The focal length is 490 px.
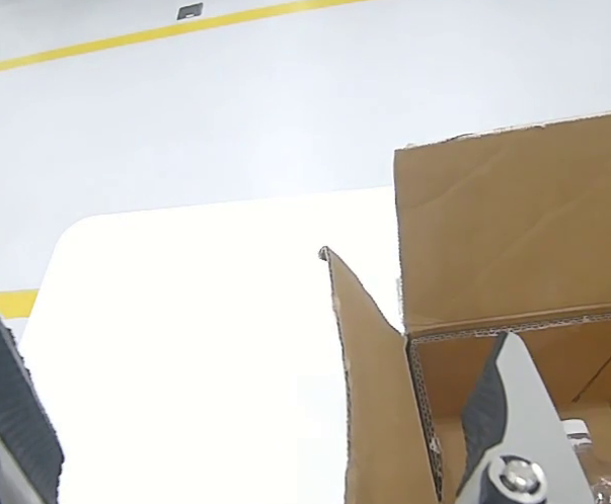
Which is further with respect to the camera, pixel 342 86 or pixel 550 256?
pixel 342 86

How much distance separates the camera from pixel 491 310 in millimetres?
319

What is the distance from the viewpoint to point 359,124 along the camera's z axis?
1.680m

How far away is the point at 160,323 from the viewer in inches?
21.11

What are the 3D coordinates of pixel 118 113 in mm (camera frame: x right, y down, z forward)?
(-734, -546, 1895)

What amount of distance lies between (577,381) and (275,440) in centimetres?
25.8

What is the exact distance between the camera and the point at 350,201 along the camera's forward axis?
2.016 feet

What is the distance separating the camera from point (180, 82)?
1.969 meters

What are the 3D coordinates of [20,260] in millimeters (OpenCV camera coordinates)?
(-916, 20, 1468)

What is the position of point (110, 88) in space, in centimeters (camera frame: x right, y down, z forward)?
(-80.9, -68.5, 201.7)

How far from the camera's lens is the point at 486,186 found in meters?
0.287

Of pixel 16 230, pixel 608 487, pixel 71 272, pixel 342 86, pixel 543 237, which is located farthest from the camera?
pixel 342 86

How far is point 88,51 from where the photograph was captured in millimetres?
2238

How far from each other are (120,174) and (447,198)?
157.9 cm

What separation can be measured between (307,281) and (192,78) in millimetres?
1663

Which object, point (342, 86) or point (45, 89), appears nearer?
point (342, 86)

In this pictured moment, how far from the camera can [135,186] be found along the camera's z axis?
63.81 inches

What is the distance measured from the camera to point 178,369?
1.631 feet

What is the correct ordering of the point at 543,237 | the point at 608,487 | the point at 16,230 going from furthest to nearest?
the point at 16,230 → the point at 608,487 → the point at 543,237

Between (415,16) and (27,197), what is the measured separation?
1.637m

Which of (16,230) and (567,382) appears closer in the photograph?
(567,382)

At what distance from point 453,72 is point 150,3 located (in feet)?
5.079

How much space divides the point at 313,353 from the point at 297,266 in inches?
4.47
